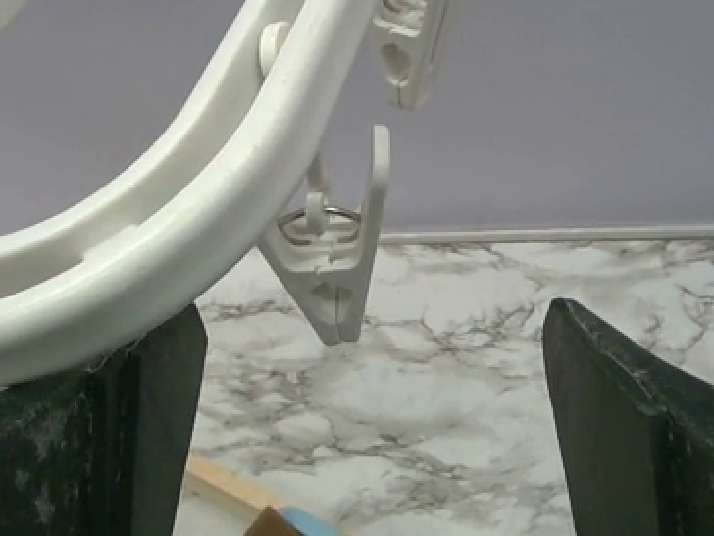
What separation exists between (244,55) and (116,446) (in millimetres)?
58

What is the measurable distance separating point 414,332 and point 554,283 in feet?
0.432

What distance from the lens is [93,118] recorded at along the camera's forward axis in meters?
0.663

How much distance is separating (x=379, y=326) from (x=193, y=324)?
0.528 metres

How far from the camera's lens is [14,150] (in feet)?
2.310

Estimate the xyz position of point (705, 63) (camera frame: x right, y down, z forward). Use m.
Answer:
(0.267, -0.156, 0.564)

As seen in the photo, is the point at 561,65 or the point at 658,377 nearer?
the point at 658,377

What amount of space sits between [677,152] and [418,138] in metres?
0.222

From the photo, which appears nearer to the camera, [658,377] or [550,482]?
[658,377]

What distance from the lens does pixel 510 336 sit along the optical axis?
0.643m

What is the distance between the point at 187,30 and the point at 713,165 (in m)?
0.452

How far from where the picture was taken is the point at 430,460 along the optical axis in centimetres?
58.1

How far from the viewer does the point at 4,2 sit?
0.167 metres

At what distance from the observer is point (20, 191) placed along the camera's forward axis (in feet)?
2.455

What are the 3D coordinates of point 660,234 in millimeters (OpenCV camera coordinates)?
(279, -31, 692)

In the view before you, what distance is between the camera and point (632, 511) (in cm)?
9.3

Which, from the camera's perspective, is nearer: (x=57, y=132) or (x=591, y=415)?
(x=591, y=415)

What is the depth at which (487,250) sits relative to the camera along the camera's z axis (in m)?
0.708

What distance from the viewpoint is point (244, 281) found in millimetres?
722

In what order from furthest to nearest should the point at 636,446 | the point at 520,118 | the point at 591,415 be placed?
1. the point at 520,118
2. the point at 591,415
3. the point at 636,446

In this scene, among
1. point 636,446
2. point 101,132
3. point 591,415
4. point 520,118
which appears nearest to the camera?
point 636,446

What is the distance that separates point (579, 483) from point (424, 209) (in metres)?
0.604

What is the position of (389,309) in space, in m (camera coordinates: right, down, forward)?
(0.029, 0.035, 0.680)
